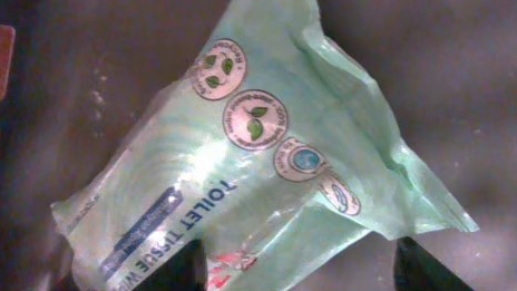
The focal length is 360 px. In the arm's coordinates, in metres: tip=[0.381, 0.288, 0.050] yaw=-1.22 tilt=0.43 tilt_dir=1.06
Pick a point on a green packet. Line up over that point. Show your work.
Green packet: pixel (265, 166)
Where the gripper would land: (302, 252)
Offset right in the picture ≈ -0.007 m
Offset up in the picture ≈ 0.026 m
Picture right, in the arm's axes = (cos(yaw), sin(yaw)) = (cos(-1.22), sin(-1.22)) = (0.344, -0.939)
Picture up, in the arm's axes = (-sin(yaw), cos(yaw)) = (0.939, 0.344)
Move = offset right * picture right + offset up * picture up = -0.007 * (0.344, -0.939) + 0.026 * (0.939, 0.344) = (0.022, 0.016) m
New position = tip + move = (0.381, 0.288) + (0.022, 0.016) = (0.403, 0.304) m
Distance to move = sqrt(0.022^2 + 0.016^2) = 0.027 m
Lined up to begin with (within 0.02 m)? 0.027 >= 0.02, so no
